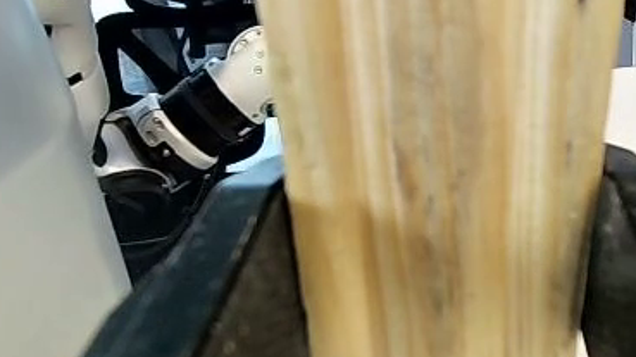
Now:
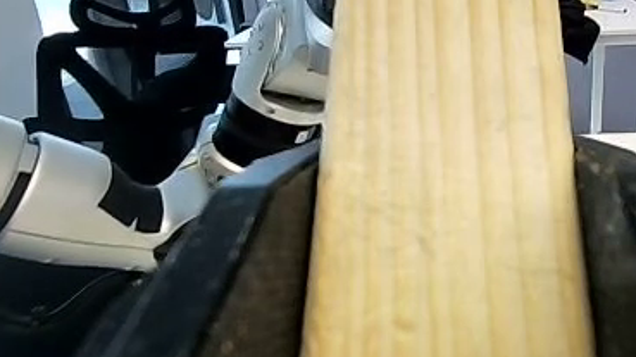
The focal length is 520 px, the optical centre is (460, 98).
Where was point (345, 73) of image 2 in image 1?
moved
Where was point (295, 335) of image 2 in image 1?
on the gripper
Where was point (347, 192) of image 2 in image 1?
moved
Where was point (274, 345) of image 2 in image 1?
on the gripper
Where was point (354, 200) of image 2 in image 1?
moved
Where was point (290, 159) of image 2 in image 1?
on the gripper
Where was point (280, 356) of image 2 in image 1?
on the gripper
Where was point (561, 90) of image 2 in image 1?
moved
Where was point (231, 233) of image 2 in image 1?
on the gripper
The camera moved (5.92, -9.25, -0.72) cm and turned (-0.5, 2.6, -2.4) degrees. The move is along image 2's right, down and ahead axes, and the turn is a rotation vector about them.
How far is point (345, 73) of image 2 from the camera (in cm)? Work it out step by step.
In image 1: it moved, so can't triangulate
Depth by eye ~ 8.7 cm
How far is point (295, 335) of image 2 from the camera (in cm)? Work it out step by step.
In image 1: it moves with the camera, so can't triangulate
Depth by eye ~ 7.4 cm
